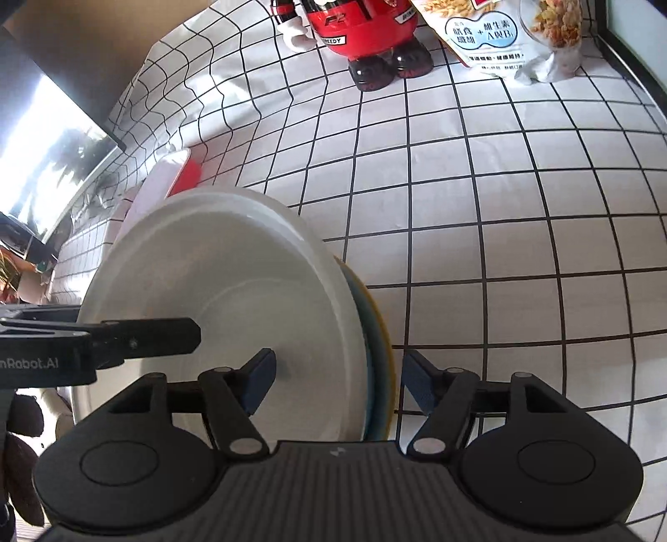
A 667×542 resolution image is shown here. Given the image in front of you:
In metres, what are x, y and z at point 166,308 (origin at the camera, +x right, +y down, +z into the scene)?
(-0.088, 0.014, 0.140)

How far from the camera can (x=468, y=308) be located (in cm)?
17.1

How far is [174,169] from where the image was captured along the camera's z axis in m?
0.371

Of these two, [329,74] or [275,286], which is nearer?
[275,286]

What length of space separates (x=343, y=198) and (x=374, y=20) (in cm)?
16.3

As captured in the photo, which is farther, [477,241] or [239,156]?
[239,156]

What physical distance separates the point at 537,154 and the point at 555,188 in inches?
1.25

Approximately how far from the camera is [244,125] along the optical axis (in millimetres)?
365

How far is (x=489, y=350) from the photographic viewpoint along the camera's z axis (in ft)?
0.513

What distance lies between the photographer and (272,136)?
325 millimetres

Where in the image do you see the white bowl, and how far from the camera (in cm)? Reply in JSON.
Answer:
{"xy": [234, 313], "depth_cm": 14.3}

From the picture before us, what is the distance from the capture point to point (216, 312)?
0.477 ft

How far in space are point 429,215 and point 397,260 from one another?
39mm

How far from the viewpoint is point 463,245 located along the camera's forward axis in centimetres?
18.5

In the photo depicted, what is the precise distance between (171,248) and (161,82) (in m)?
0.417

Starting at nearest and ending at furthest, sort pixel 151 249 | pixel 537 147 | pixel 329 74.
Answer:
1. pixel 151 249
2. pixel 537 147
3. pixel 329 74

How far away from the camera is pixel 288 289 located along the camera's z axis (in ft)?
0.436

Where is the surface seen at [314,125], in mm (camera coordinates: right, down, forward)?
(-26, -162, 297)
